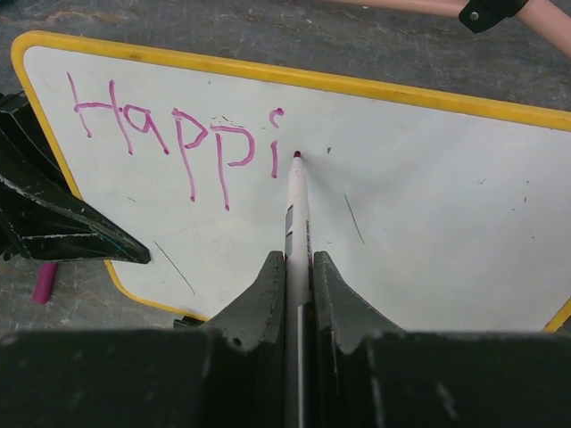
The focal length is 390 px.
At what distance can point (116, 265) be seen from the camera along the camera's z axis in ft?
0.977

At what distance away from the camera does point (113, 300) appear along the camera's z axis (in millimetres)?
349

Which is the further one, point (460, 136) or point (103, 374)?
point (460, 136)

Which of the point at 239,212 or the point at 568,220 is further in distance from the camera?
the point at 239,212

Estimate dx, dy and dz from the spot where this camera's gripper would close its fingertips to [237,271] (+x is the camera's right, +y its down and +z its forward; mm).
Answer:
(-38, 20, 109)

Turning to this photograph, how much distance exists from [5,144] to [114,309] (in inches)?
6.81

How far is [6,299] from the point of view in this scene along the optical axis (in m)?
0.365

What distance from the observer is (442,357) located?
0.032 m

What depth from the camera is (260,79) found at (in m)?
0.164

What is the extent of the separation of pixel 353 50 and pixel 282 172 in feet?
0.712

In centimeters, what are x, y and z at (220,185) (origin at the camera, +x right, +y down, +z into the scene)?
(-3.5, -1.6, 21.2)

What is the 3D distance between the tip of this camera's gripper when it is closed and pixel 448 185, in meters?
0.076

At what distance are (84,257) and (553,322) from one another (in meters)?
0.300

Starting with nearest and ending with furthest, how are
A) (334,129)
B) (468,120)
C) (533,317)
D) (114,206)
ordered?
1. (468,120)
2. (334,129)
3. (533,317)
4. (114,206)

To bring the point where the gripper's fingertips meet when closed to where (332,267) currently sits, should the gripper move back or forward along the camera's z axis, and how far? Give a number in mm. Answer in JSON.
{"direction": "back", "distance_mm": 27}

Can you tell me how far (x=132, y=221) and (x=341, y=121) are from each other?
0.160m

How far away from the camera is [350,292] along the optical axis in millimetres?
101

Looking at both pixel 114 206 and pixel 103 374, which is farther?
pixel 114 206

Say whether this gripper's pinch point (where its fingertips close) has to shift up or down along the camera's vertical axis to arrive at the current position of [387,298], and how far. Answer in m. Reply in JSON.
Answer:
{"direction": "down", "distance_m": 0.034}

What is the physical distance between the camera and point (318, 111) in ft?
0.544

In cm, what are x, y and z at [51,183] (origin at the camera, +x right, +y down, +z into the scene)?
(-14.7, -1.9, 24.9)

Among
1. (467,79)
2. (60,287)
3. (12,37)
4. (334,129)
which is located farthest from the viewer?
(12,37)

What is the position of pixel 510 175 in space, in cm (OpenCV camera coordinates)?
(9.6, -1.7, 15.8)

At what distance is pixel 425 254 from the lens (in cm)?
20.1

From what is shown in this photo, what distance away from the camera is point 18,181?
0.233m

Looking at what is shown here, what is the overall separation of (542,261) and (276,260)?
138 millimetres

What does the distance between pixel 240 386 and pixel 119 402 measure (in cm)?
2.2
